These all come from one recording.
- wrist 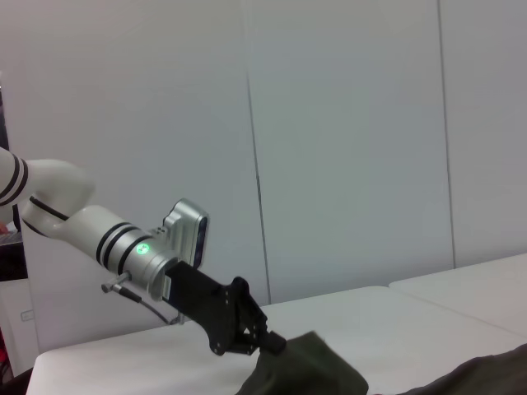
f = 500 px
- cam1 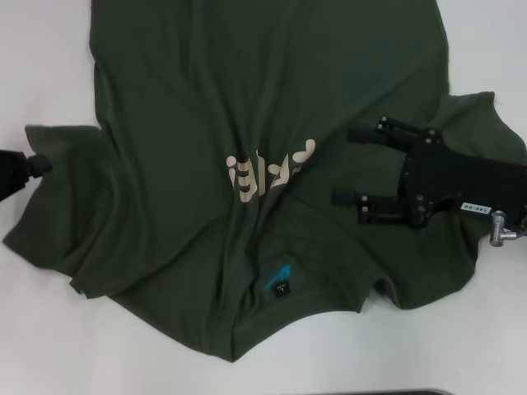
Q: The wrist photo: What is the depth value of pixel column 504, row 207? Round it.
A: 108 cm or so.
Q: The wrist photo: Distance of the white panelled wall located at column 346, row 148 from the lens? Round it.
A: Estimated at 97 cm.
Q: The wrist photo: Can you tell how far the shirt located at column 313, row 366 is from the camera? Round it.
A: It's 46 cm away.
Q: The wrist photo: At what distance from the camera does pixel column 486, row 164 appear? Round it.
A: Looks like 106 cm.
